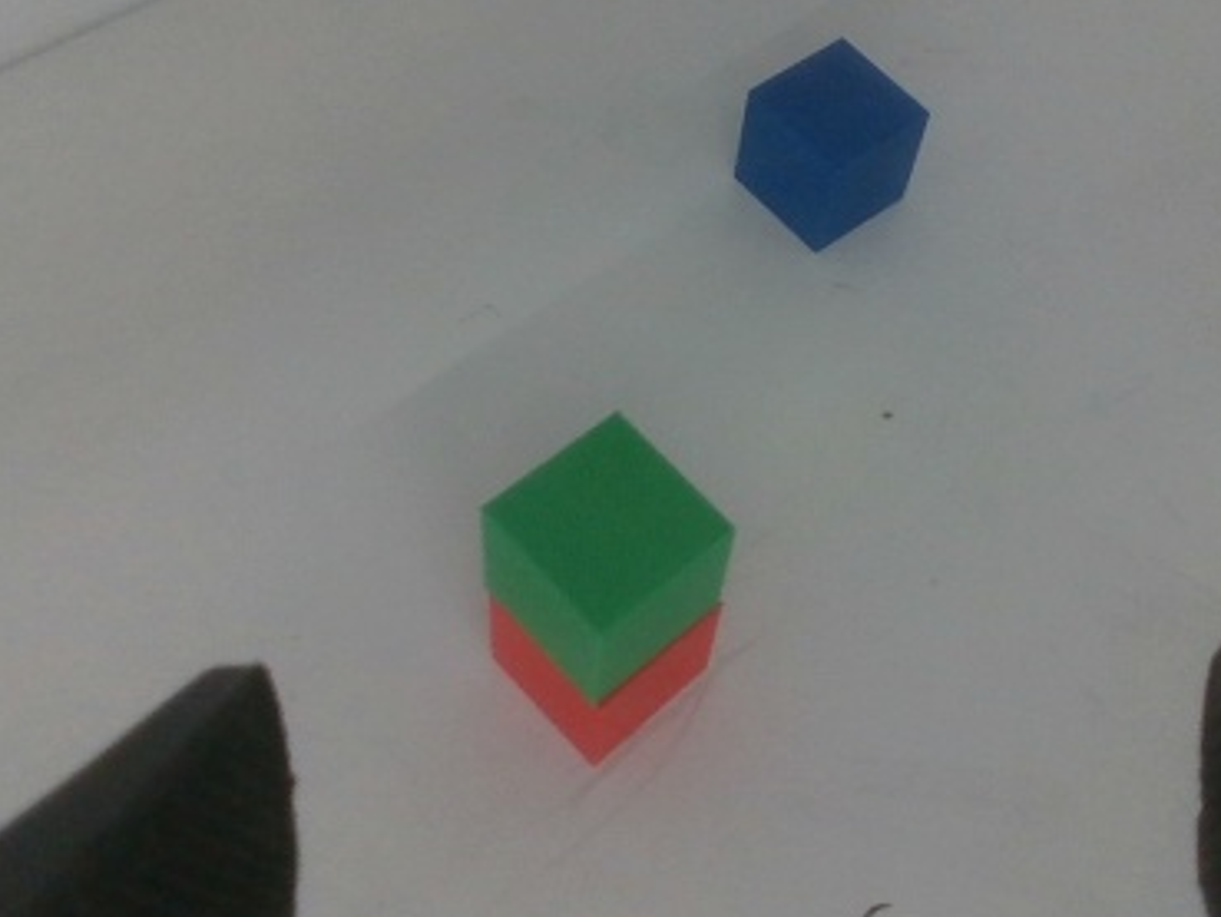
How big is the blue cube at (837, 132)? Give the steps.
Actual size ≈ 7.1 cm
Edges: (765, 206), (891, 79)
Apparent size = √((891 - 765)² + (206 - 79)²) = 179 px
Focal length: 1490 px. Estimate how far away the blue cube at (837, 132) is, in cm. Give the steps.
Depth = focal length · actual size / apparent size = 1490 · 7.1 / 179 = 59.1 cm
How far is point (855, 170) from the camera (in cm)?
57.6
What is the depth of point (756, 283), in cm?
59.5
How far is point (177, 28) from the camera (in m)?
0.657
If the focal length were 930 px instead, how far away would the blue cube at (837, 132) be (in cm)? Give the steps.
Depth = focal length · actual size / apparent size = 930 · 7.1 / 179 = 36.9 cm
